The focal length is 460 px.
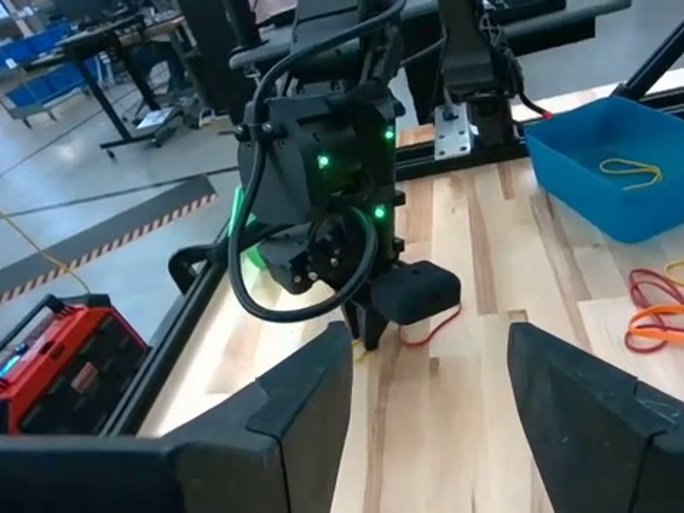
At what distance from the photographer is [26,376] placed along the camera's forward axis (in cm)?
141.7

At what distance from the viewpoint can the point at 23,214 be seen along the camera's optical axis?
390.0 centimetres

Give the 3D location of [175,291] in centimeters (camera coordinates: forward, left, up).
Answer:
(226.6, 77.5, -16.6)

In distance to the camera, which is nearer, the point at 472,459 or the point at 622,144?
the point at 472,459

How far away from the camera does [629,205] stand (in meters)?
0.382

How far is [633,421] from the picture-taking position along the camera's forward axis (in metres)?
0.058

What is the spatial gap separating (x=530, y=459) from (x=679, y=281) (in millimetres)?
207

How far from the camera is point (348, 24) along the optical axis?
0.312 m

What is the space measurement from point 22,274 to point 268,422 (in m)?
3.502

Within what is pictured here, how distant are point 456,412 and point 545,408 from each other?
0.914 feet

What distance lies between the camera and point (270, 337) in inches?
19.09

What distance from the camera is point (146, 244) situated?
9.193 ft

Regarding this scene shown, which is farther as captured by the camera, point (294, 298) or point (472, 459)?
point (294, 298)

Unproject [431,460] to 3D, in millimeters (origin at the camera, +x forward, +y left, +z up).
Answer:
(319, -63, -145)

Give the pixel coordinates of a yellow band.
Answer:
(629, 168)

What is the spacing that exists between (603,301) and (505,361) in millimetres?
103

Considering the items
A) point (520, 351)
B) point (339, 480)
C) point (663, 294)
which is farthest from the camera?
point (663, 294)

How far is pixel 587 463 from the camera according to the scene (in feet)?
0.224
